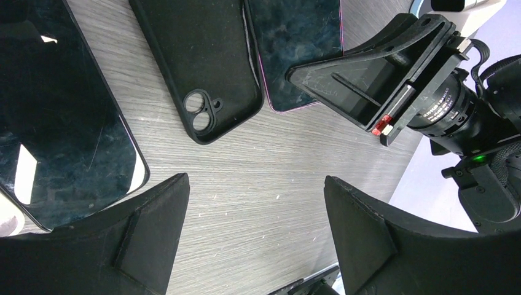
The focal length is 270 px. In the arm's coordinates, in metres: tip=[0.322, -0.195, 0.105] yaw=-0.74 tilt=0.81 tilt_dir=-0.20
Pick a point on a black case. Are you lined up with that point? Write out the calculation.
Black case: at (196, 32)
Going straight down, the gripper lands at: (179, 131)
Gap right in the picture ≈ 0.019 m
Gap up in the picture ≈ 0.071 m
Picture right, in the arm's axes = (cos(yaw), sin(yaw)) = (cos(-0.74), sin(-0.74)) = (0.738, -0.674)
Picture up, in the arm's axes = (-sin(yaw), cos(yaw)) = (0.674, 0.738)
Move = gap right · picture right + gap up · picture up = 0.019 · (0.738, -0.674) + 0.071 · (0.674, 0.738) = (0.062, 0.040) m
Target = tip + move = (0.322, -0.195) + (0.062, 0.040) = (0.384, -0.155) m
Distance to move = √(0.062² + 0.040²) = 0.074 m
Lined up (within 0.02 m)? 0.074 ≥ 0.02, so no
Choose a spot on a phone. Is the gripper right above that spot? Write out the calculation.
Phone: at (295, 26)
Going straight down, the gripper lands at: (179, 131)
Gap right in the picture ≈ 0.094 m
Gap up in the picture ≈ 0.074 m
Picture right, in the arm's axes = (cos(yaw), sin(yaw)) = (cos(-0.74), sin(-0.74)) = (0.738, -0.674)
Picture up, in the arm's axes = (-sin(yaw), cos(yaw)) = (0.674, 0.738)
Move = gap right · picture right + gap up · picture up = 0.094 · (0.738, -0.674) + 0.074 · (0.674, 0.738) = (0.119, -0.009) m
Target = tip + move = (0.322, -0.195) + (0.119, -0.009) = (0.441, -0.204) m
Distance to move = √(0.119² + (-0.009)²) = 0.119 m
Lined up (within 0.02 m)? 0.119 ≥ 0.02, so no
